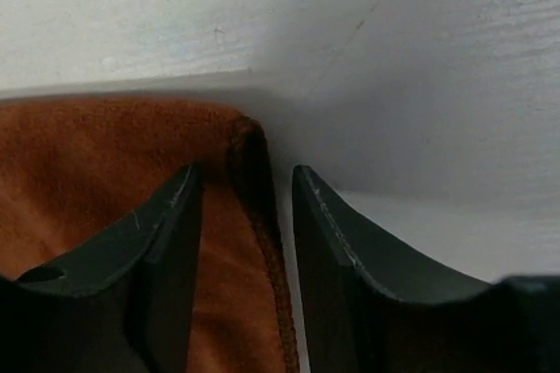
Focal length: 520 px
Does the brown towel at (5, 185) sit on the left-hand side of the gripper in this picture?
yes

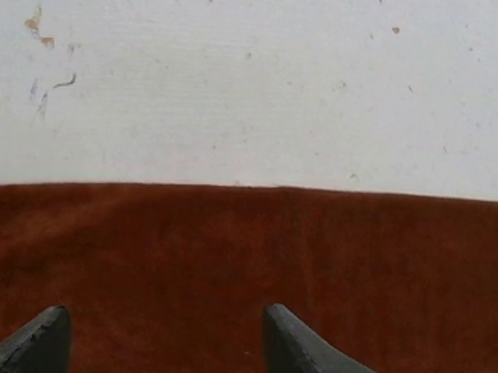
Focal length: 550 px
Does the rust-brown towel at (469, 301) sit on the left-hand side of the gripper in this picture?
no

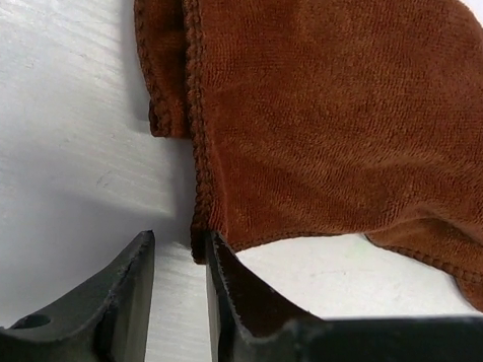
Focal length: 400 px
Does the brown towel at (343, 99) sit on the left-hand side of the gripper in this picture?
no

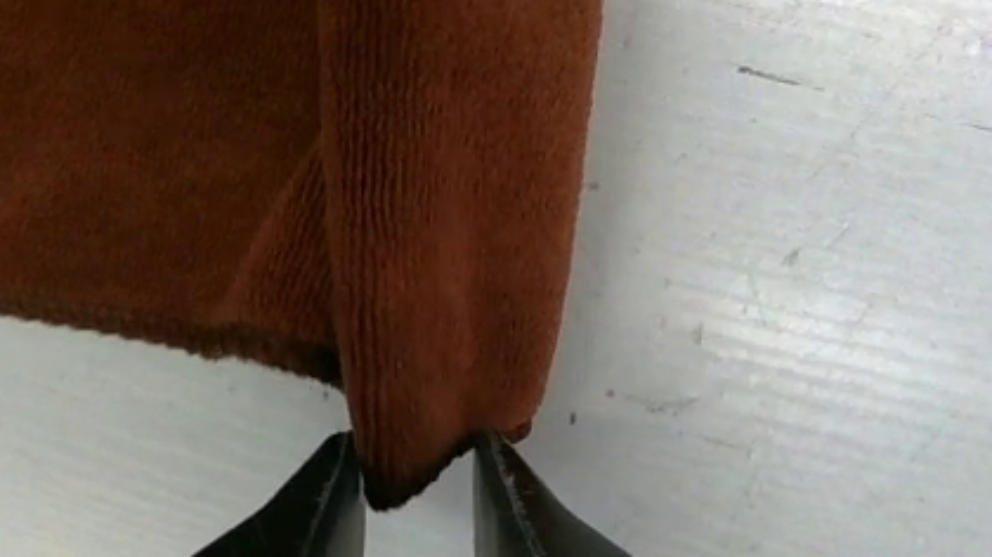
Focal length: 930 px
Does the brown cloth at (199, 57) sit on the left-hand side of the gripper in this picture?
yes

